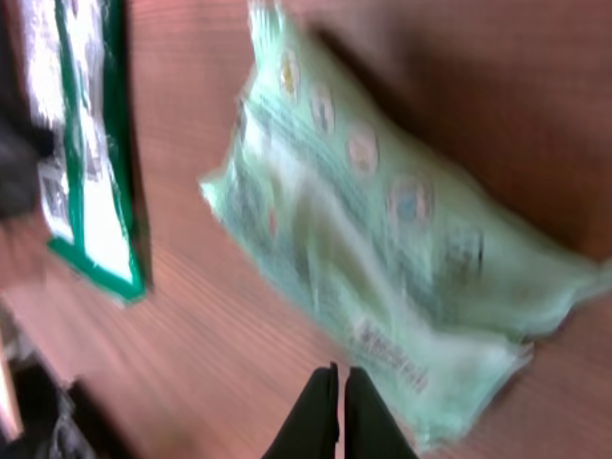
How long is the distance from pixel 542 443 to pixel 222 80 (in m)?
0.177

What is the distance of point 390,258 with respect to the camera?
0.368 ft

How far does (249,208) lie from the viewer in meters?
0.138

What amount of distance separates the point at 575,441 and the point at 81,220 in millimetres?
313

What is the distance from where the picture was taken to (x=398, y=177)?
108mm

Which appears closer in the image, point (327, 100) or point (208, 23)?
point (327, 100)

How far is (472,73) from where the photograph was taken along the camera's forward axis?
11.0 cm

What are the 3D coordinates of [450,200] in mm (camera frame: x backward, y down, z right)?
(-102, -7, 35)

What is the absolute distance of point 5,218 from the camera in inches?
17.87

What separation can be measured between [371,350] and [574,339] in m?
0.053

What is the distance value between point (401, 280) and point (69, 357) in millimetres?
492

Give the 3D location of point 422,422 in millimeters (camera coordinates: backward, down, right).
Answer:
(-123, 56, 34)

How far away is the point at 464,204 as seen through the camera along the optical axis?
10.1 centimetres

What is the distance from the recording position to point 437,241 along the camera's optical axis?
10.4 cm

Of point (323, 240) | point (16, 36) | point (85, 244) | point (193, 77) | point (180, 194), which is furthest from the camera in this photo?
point (16, 36)

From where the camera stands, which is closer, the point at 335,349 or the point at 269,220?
the point at 269,220

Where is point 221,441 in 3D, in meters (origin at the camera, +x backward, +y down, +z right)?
(-0.265, 0.128, -0.051)

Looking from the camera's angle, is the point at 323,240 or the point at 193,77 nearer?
the point at 323,240

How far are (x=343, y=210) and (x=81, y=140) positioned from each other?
0.228 m

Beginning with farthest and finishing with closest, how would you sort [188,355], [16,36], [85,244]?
1. [16,36]
2. [85,244]
3. [188,355]

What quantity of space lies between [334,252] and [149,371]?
10.19 inches

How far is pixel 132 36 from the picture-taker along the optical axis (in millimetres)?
238

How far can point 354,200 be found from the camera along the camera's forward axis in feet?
0.380
